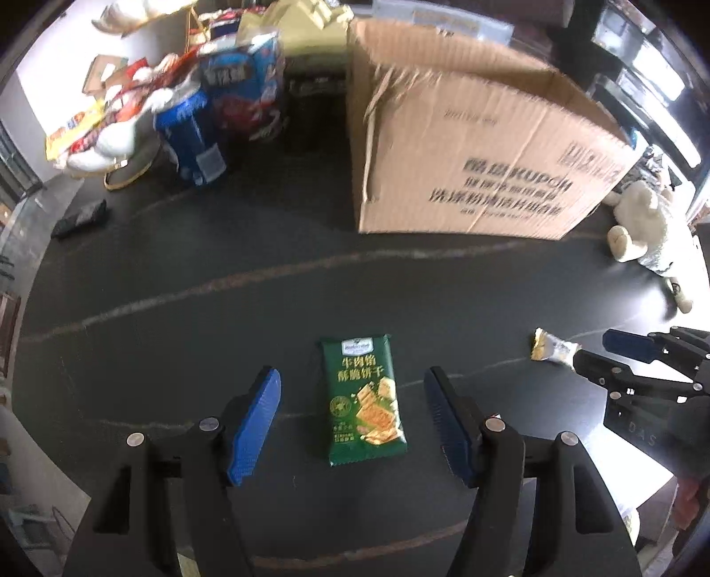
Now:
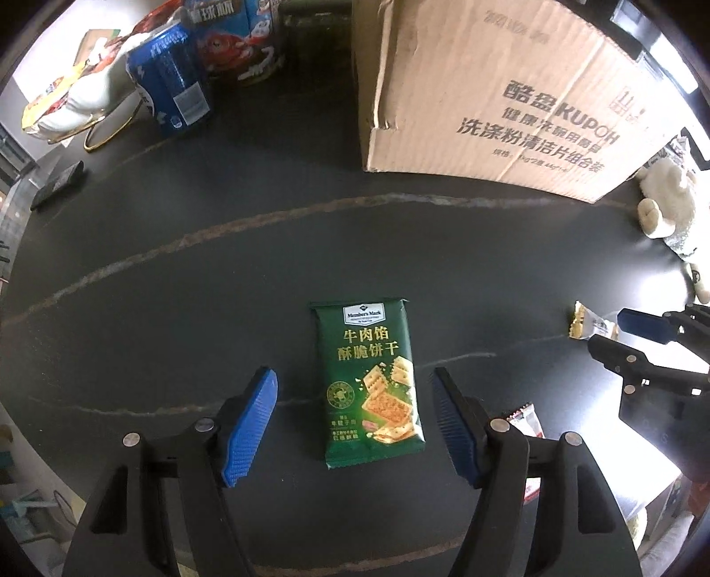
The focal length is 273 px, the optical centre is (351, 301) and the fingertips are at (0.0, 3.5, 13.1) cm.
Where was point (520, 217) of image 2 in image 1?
[489, 261]
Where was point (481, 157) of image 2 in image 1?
[451, 216]
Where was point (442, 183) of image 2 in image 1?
[420, 239]
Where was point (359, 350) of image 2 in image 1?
[354, 373]
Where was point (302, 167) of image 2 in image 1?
[307, 228]
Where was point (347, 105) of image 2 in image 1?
[343, 170]
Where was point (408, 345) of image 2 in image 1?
[390, 368]
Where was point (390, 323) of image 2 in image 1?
[377, 352]
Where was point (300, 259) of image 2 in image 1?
[308, 305]
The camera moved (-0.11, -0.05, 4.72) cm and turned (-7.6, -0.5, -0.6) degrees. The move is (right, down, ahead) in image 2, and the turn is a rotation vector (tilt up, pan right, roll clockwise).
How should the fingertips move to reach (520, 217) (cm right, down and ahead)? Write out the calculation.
Match in image 1: (489, 261)
Lens distortion: too large to triangulate
Estimated depth ~ 16.9 cm
Right of the camera ~ 12.7 cm
Down from the camera ~ -6.3 cm
Offset = (right, down, depth) - fingertips = (12.7, -6.3, 16.9) - (0.0, 3.5, 13.1) = (12.7, -9.8, 3.8) cm
Would closing now pinch that exact spot? no
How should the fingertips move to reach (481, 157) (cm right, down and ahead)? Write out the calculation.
Match in image 1: (451, 216)
Lens distortion: too large to triangulate
Estimated depth ~ 14.7 cm
Right of the camera ~ 8.6 cm
Down from the camera ~ -9.5 cm
Offset = (right, down, depth) - fingertips = (8.6, -9.5, 14.7) - (0.0, 3.5, 13.1) = (8.6, -13.0, 1.6) cm
Would closing now pinch that exact spot? no
